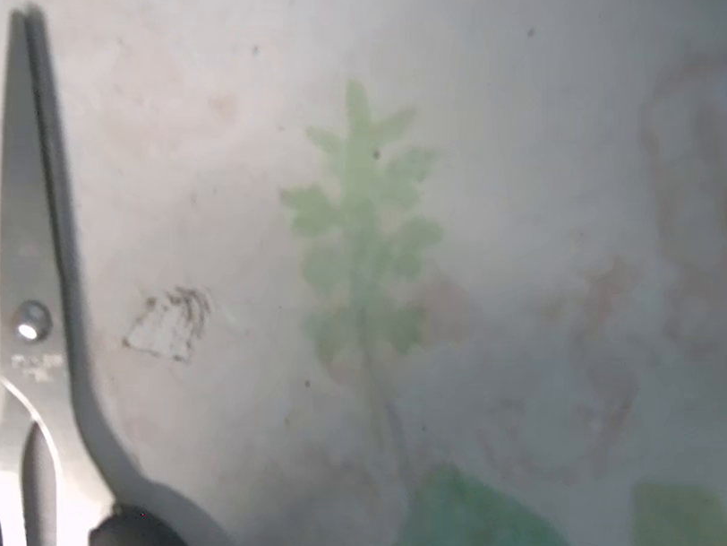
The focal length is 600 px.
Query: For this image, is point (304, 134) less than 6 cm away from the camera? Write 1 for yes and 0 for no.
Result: 0
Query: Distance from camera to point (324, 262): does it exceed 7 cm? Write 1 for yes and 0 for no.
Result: 1
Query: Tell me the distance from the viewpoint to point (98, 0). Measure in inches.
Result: About 3.3 in
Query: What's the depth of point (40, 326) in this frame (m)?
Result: About 0.084 m
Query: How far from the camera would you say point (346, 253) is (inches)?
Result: About 3.6 in
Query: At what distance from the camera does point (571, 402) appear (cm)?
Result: About 9.8 cm
